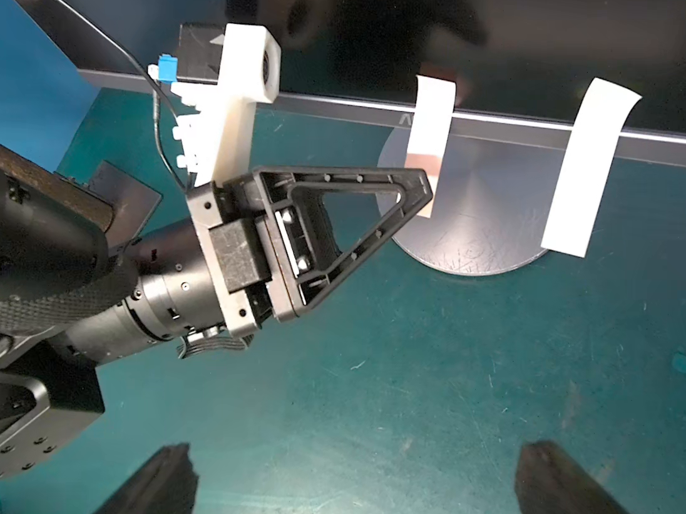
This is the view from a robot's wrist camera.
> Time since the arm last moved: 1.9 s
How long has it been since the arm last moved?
1.9 seconds
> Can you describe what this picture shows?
A black robot arm with a white bracket and a triangular gripper reaches over a green surface, near a grey rounded base and two white strips stuck to the edge of a dark panel.
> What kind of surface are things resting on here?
They are on a green, slightly scuffed tabletop or mat.
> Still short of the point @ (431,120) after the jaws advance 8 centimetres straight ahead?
yes
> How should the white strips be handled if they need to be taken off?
Grip one by its loose end and peel it away gently so that it doesn't tear.
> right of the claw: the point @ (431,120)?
yes
